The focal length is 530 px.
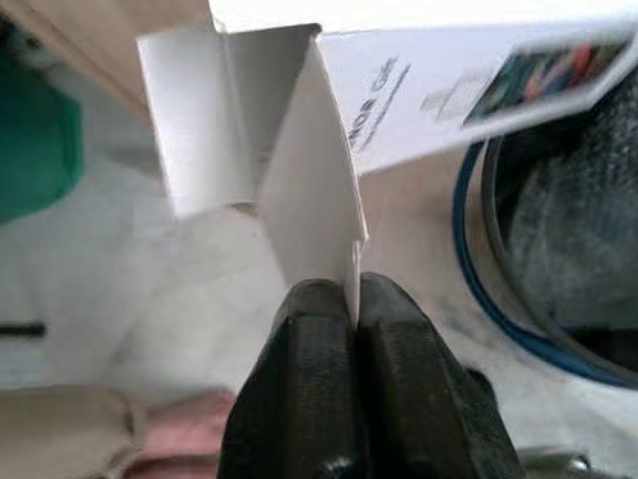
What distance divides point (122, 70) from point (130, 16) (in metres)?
0.095

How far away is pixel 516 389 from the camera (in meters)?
0.638

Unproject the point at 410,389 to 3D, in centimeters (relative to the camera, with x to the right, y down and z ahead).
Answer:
(1.1, 1.8, 6.2)

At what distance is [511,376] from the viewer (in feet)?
2.102

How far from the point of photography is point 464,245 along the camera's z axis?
47.7 cm

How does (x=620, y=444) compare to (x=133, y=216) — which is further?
(x=133, y=216)

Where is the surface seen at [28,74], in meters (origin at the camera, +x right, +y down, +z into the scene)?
(-0.454, -0.258, 0.804)

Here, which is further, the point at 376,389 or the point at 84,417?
the point at 84,417

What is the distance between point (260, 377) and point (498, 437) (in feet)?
0.097

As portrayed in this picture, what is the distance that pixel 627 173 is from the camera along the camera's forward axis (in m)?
0.509

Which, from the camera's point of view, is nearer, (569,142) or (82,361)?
(569,142)

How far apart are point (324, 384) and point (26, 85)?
0.885 metres

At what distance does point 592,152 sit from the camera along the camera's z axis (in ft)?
1.700

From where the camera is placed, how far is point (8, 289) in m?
0.823

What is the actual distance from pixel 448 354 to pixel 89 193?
85.5cm

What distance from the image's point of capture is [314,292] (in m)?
0.082

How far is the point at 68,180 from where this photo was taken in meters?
0.816
